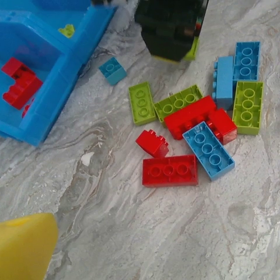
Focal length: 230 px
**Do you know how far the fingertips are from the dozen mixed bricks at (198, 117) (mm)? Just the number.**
198

